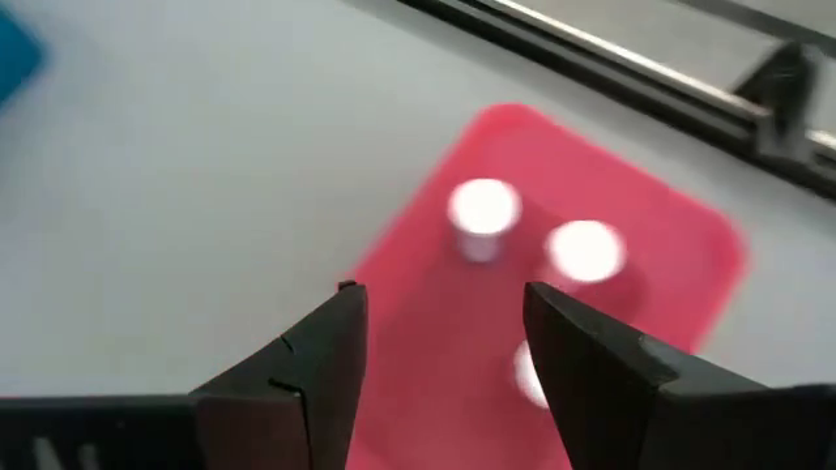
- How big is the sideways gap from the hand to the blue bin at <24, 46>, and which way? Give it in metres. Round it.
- Left: 0.31 m
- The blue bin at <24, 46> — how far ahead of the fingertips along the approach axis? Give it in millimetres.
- 258 mm
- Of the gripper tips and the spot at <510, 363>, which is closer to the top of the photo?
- The gripper tips
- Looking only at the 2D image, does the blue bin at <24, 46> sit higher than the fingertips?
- Yes
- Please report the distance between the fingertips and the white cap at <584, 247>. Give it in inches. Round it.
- 4 in
